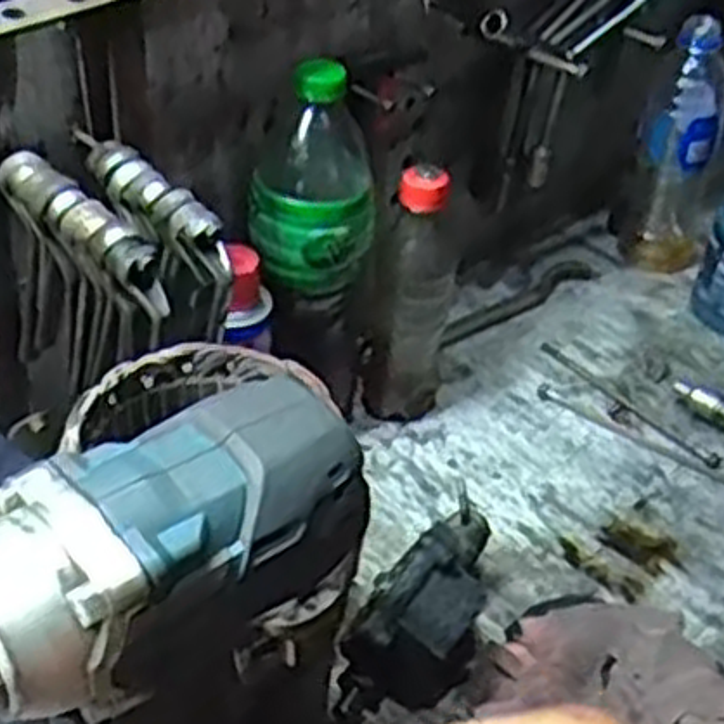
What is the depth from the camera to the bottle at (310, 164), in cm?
68.7
